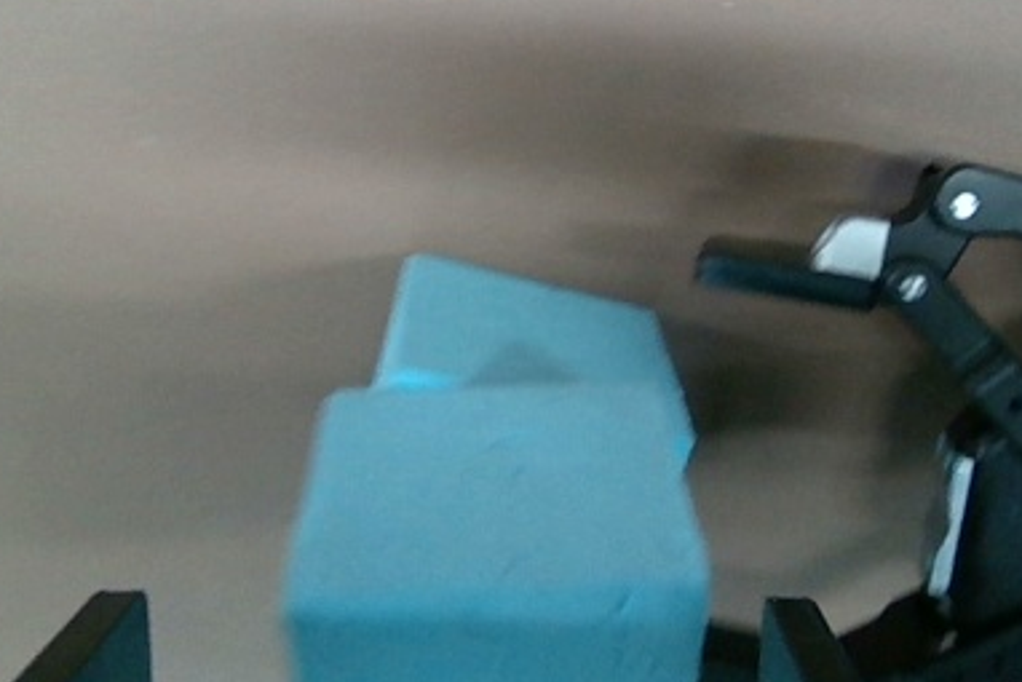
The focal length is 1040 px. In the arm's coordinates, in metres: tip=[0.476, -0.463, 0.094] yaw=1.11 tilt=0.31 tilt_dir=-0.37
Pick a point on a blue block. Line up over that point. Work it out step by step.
Blue block: pixel (496, 592)
Where the gripper would land: (459, 620)
Offset right in the picture ≈ 0.006 m
Offset up in the picture ≈ 0.017 m
Picture right, in the arm's axes = (cos(yaw), sin(yaw)) = (cos(1.11), sin(1.11)) = (0.445, 0.896)
Picture up, in the arm's axes = (-sin(yaw), cos(yaw)) = (-0.896, 0.445)
Move = offset right * picture right + offset up * picture up = 0.006 * (0.445, 0.896) + 0.017 * (-0.896, 0.445) = (-0.013, 0.013) m
Goal = tip + move = (0.476, -0.463) + (-0.013, 0.013) = (0.463, -0.450) m
Length of the move = sqrt((-0.013)^2 + 0.013^2) = 0.018 m
Lined up to begin with (within 0.02 m)? 0.018 < 0.02, so yes
